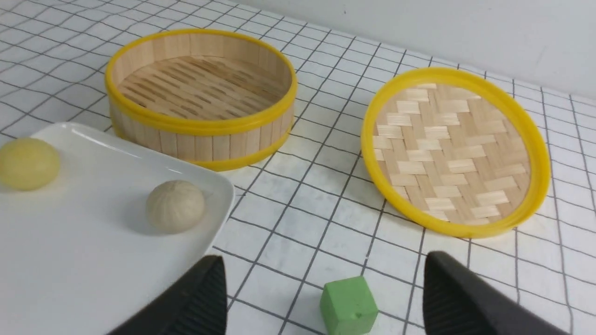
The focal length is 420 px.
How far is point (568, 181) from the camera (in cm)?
54.7
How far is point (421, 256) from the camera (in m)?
0.424
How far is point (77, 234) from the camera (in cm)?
38.8
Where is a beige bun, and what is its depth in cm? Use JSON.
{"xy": [175, 206], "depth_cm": 38.1}
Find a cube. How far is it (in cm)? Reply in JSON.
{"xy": [348, 304], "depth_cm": 33.3}
